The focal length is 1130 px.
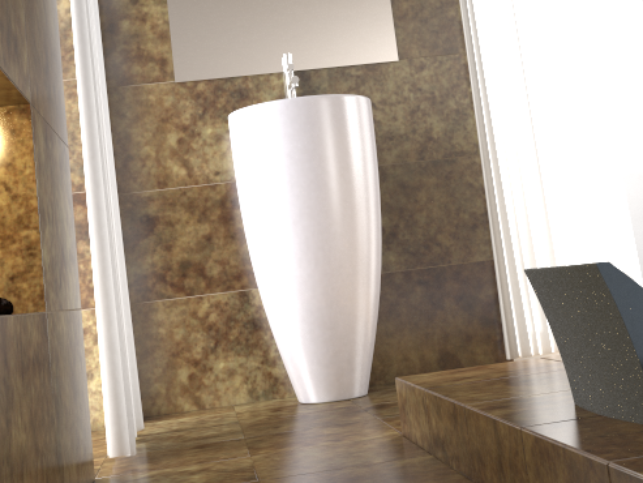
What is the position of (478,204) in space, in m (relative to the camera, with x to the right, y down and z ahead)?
(0.53, -0.13, 3.85)

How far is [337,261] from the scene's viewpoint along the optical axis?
3.37m

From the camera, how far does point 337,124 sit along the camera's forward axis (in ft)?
11.1

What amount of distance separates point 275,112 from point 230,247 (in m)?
0.58

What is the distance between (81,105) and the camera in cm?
267

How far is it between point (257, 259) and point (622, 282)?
2.10m

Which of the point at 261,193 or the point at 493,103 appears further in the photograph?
the point at 493,103

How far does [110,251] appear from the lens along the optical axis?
2668mm

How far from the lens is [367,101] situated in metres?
3.50

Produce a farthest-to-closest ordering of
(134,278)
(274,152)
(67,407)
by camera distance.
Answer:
(134,278), (274,152), (67,407)

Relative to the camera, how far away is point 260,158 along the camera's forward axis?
3.39 metres

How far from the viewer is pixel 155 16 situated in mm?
3764

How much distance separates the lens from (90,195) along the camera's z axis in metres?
2.66

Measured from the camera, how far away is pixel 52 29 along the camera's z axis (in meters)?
2.40

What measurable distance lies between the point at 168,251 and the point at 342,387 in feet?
2.45

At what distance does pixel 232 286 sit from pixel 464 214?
82cm

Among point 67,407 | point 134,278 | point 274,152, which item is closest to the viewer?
point 67,407

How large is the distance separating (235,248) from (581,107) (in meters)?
1.28

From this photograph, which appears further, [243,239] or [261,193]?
[243,239]

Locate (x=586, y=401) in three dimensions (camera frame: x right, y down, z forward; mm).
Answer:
(380, 225, 1664)

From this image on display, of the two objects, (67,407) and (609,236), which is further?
(609,236)

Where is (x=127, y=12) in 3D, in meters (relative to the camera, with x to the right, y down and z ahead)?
(-0.66, -0.77, 3.75)

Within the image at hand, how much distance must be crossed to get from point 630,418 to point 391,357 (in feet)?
7.55
